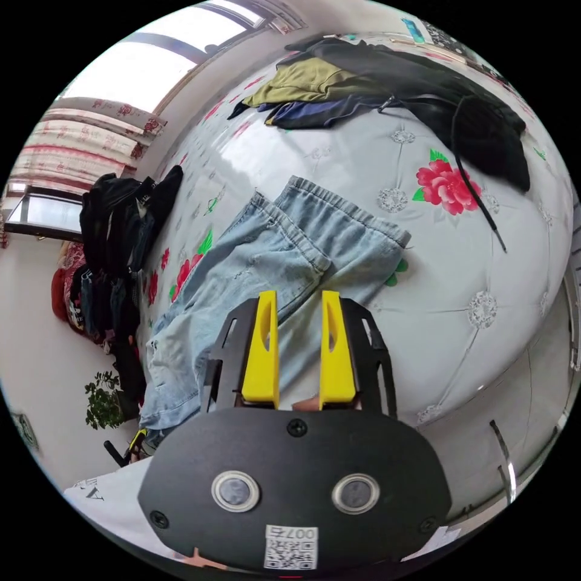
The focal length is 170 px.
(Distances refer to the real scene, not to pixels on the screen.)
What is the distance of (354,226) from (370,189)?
0.056 meters

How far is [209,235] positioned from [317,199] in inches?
9.78

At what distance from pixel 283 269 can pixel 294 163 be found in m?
0.184

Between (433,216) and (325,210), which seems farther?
(325,210)

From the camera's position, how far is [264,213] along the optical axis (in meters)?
0.237

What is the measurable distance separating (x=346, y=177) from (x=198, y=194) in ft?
1.436

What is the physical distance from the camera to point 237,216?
0.883ft

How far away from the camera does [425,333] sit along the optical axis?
0.410 ft

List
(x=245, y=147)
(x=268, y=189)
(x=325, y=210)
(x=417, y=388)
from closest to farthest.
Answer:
(x=417, y=388) < (x=325, y=210) < (x=268, y=189) < (x=245, y=147)

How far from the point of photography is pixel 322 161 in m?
0.199

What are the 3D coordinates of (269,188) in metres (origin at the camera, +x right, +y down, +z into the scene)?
(-0.038, -0.176, 0.246)

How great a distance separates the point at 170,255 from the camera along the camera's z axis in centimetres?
45.5

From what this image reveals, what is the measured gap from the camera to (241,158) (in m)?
0.310

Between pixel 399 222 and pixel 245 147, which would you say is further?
pixel 245 147

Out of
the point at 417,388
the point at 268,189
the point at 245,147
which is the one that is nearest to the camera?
the point at 417,388

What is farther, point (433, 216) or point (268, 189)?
point (268, 189)

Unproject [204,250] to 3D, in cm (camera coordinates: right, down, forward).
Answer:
(-18.4, -9.6, 32.3)

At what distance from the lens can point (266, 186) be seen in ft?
0.818

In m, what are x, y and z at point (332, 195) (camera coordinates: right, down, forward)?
(0.048, -0.119, 0.179)

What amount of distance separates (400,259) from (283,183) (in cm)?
20.4

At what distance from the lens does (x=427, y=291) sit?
0.420 feet

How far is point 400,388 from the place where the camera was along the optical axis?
129 mm

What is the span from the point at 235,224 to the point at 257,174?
0.109m
